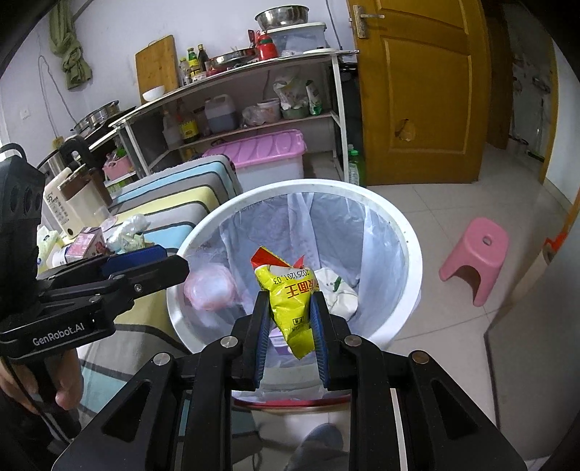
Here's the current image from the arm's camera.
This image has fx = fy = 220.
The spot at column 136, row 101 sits 100 cm from the camera.
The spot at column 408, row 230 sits 18 cm from the camera.
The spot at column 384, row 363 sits 6 cm from the camera.
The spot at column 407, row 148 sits 97 cm from the camera.
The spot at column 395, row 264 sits 20 cm from the camera.
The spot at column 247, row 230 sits 30 cm from the camera.
